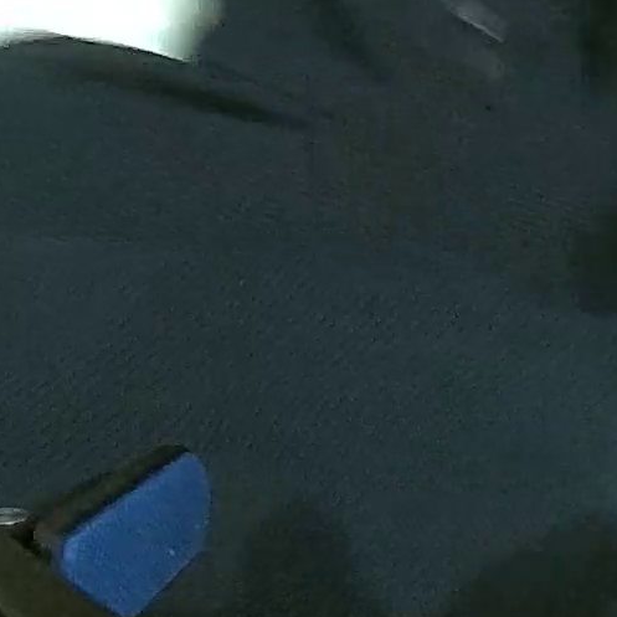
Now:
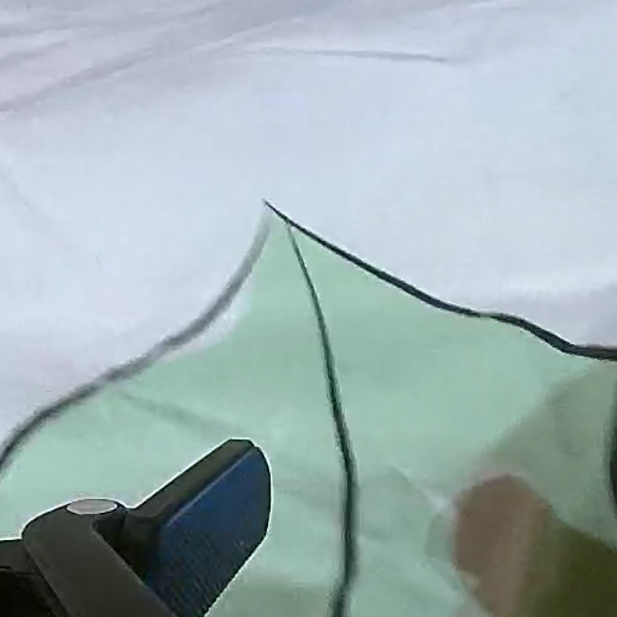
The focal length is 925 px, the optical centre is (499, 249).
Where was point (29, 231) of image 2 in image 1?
out of view
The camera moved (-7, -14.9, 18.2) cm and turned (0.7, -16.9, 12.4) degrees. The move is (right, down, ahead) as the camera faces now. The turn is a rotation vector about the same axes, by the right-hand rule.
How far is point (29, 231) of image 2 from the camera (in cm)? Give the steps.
In image 1: out of view, so can't triangulate
Depth ≈ 23.8 cm
